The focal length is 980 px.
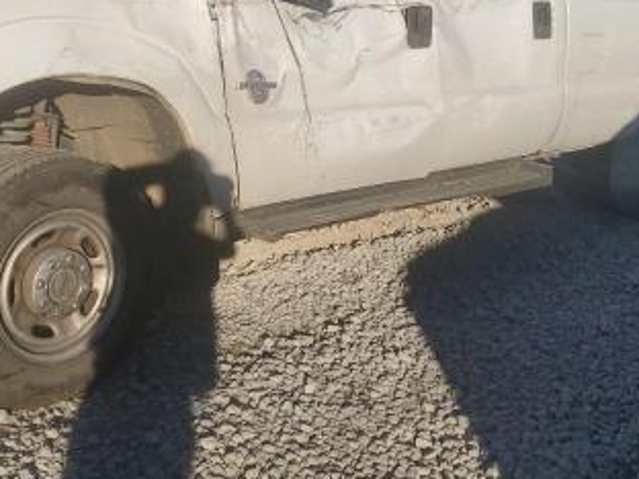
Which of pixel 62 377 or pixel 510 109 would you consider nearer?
pixel 62 377

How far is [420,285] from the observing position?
4.75 meters

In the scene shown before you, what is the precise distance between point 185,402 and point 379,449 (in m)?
0.70

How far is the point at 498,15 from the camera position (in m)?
4.72

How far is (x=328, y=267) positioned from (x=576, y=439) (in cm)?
171

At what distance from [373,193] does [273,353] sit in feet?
3.02

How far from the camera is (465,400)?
3.69 meters

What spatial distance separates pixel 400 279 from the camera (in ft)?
15.7

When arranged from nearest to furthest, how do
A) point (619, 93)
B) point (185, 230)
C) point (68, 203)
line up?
point (68, 203), point (185, 230), point (619, 93)

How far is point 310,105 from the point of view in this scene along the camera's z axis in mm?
3890

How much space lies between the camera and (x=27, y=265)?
321 cm

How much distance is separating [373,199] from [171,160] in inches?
41.3

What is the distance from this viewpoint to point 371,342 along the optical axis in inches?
161

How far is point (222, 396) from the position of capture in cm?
355

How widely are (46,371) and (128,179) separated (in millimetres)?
733

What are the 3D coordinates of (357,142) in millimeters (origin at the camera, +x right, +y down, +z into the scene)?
(156, -409, 4113)

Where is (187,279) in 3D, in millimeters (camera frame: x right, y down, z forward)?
(-615, 186, 4533)

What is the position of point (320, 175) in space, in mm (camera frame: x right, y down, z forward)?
(2, -268, 4052)

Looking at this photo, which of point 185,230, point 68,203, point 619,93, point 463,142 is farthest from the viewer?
point 619,93

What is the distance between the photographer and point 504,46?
4.76 meters

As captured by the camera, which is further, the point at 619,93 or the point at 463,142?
the point at 619,93

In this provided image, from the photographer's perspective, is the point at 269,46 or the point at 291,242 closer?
the point at 269,46

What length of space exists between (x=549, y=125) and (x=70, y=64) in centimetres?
289
